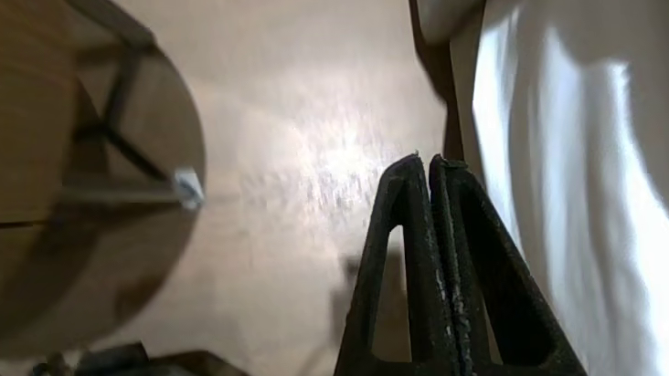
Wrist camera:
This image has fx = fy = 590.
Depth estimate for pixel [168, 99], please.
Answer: The z-distance from the camera to pixel [168, 99] is 78.7 cm.
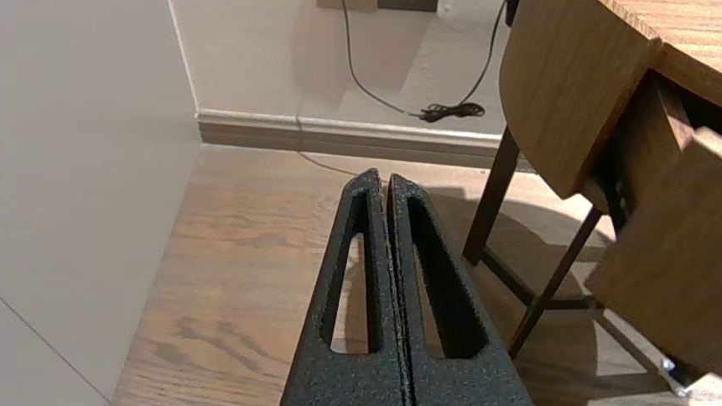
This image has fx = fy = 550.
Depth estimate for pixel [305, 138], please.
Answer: The z-distance from the camera to pixel [305, 138] is 96.2 cm.
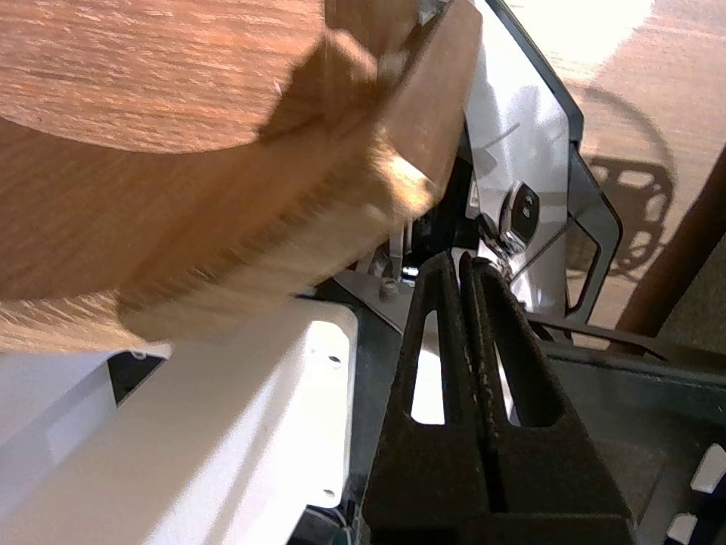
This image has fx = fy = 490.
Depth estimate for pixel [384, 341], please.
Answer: The z-distance from the camera to pixel [384, 341] is 25.7 cm.
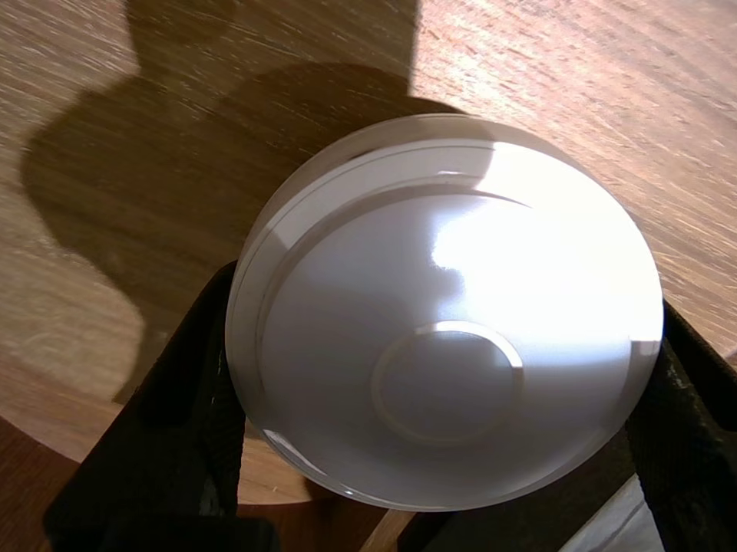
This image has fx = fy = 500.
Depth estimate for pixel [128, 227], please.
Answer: The z-distance from the camera to pixel [128, 227] is 13.2 cm.
